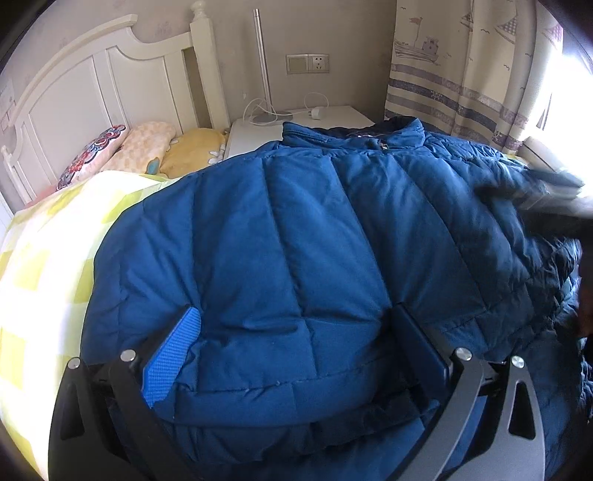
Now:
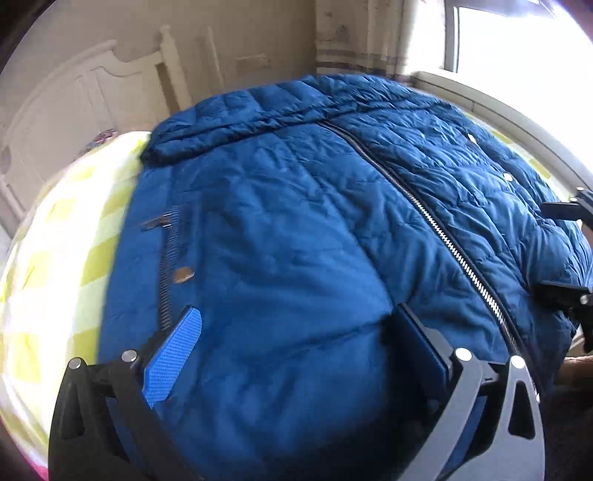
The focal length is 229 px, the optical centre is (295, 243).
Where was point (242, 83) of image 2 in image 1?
[291, 87]
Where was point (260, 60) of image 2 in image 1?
[317, 61]
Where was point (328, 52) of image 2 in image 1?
[407, 70]
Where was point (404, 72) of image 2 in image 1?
[519, 137]
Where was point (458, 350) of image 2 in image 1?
on the gripper
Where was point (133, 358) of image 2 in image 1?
on the gripper
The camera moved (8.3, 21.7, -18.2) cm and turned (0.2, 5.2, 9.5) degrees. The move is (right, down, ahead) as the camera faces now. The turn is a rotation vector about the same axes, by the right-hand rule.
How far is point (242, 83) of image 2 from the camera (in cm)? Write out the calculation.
Match in image 1: (291, 87)
Lens distortion: too large to triangulate
Depth ≈ 96.4 cm
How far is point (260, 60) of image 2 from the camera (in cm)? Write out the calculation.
Match in image 1: (317, 61)
Lens distortion: too large to triangulate
Depth ≈ 90.1 cm
